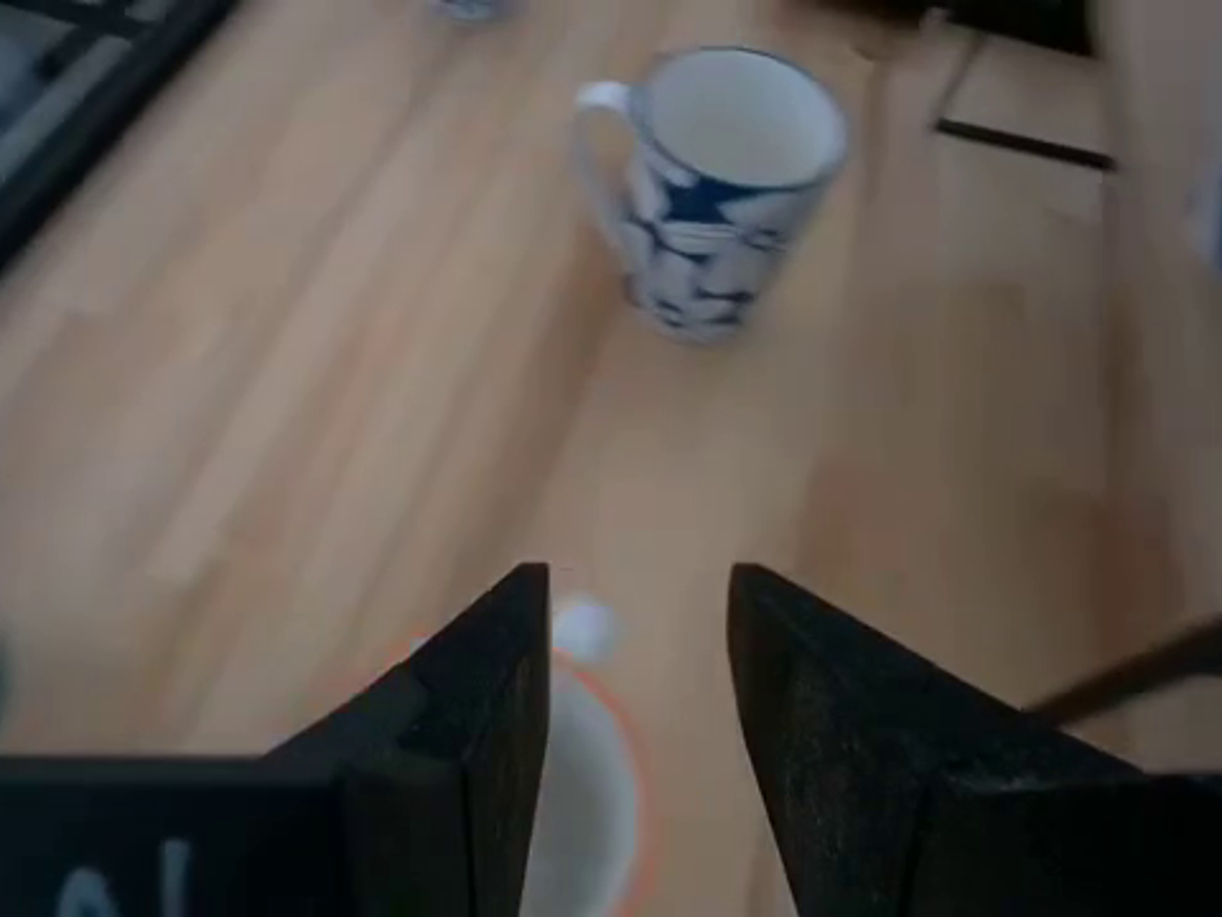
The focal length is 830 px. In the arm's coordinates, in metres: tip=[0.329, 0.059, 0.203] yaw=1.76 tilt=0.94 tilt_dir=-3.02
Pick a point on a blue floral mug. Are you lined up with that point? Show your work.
Blue floral mug: pixel (714, 177)
Spot straight below the gripper: (584, 801)
Error right in the image ≈ 0.048 m
Error up in the image ≈ 0.215 m
Image right, in the arm's axes = (cos(yaw), sin(yaw)) = (cos(1.76), sin(1.76)) = (-0.188, 0.982)
Image up, in the arm's axes = (-sin(yaw), cos(yaw)) = (-0.982, -0.188)
Move = error right × image right + error up × image up = 0.048 × (-0.188, 0.982) + 0.215 × (-0.982, -0.188) = (-0.220, 0.007) m
Target = tip + move = (0.329, 0.059) + (-0.220, 0.007) = (0.109, 0.066) m
Length of the move = √((-0.220)² + 0.007²) = 0.220 m
Lined up (within 0.02 m)? 0.220 ≥ 0.02, so no
